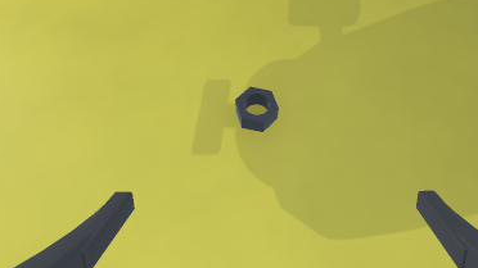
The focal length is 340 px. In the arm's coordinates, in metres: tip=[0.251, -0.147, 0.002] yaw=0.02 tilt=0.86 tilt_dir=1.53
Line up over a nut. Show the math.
Nut: at (256, 99)
Going straight down, the gripper lands at: (264, 249)
Gap right in the picture ≈ -0.008 m
Gap up in the picture ≈ 0.097 m
Picture right, in the arm's axes = (cos(yaw), sin(yaw)) = (cos(0.02), sin(0.02)) = (1.000, 0.020)
Picture up, in the arm's axes = (-sin(yaw), cos(yaw)) = (-0.020, 1.000)
Move = gap right · picture right + gap up · picture up = -0.008 · (1.000, 0.020) + 0.097 · (-0.020, 1.000) = (-0.010, 0.097) m
Goal = tip + move = (0.251, -0.147) + (-0.010, 0.097) = (0.241, -0.050) m
Distance to move = √((-0.010)² + 0.097²) = 0.098 m
Lined up already (within 0.02 m)? 0.098 ≥ 0.02, so no
